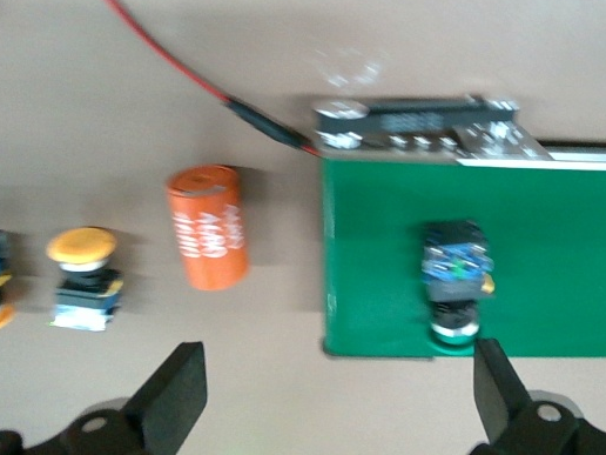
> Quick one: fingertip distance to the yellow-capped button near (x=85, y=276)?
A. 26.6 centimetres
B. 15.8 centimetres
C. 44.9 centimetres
A.
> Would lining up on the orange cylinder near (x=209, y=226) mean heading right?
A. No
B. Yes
A.
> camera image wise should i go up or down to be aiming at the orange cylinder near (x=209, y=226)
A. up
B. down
A.
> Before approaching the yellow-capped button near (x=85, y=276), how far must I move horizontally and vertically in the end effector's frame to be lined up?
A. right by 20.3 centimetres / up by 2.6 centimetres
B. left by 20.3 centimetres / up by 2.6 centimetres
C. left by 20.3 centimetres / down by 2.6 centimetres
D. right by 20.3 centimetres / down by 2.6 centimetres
C.
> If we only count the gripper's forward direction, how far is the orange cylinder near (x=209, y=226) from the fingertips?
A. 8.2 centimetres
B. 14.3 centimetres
B.
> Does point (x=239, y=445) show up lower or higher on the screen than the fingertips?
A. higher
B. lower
B.
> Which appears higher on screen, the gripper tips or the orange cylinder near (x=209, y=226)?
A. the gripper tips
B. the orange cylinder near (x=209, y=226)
B.
